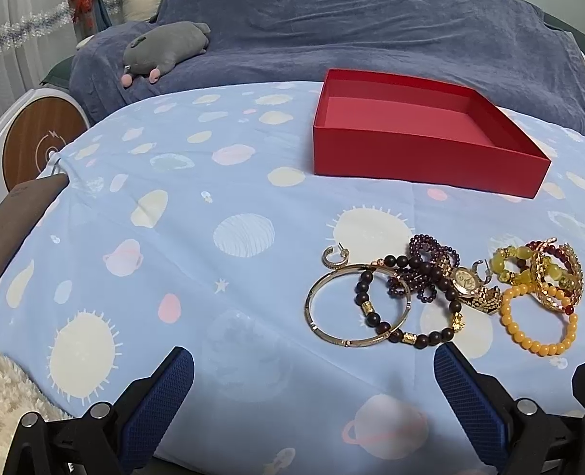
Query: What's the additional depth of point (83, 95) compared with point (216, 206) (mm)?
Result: 637mm
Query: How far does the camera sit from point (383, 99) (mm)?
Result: 414mm
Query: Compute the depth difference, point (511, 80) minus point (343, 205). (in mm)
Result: 580mm
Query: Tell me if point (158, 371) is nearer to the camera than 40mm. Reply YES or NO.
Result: NO
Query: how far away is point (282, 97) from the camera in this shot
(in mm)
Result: 448mm
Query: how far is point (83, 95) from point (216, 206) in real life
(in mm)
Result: 1163mm
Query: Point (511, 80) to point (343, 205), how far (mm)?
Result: 1171mm
